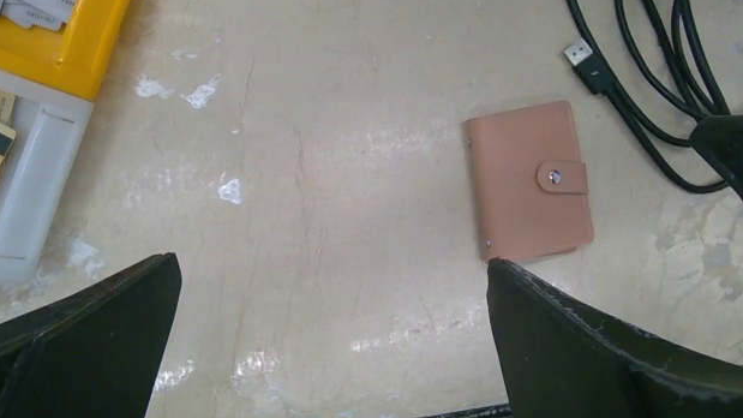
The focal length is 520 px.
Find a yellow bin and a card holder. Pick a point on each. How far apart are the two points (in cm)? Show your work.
Yellow bin: pixel (59, 59), depth: about 30.4 cm
Card holder: pixel (528, 172), depth: about 36.4 cm
Offset across the image: about 30.5 cm
Depth offset = 36.4 - 30.4 = 6.0 cm
Total distance = sqrt(offset across the image^2 + depth offset^2) = sqrt(30.5^2 + 6.0^2) = 31.1 cm
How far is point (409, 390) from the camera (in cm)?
37.5
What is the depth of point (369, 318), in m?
0.371
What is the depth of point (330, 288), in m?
0.368
